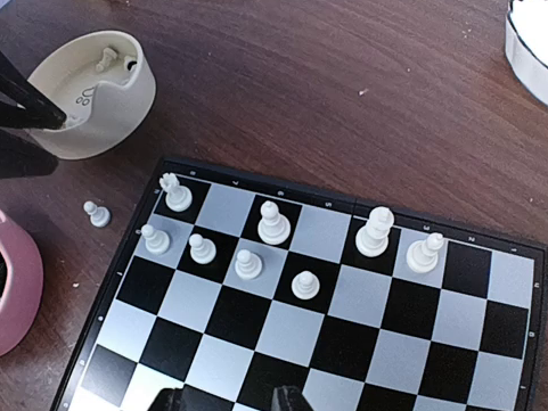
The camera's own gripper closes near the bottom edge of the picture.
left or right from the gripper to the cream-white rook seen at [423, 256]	right
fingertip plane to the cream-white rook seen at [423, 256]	108 mm
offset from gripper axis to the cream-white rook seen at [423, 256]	right 113 mm; down 23 mm
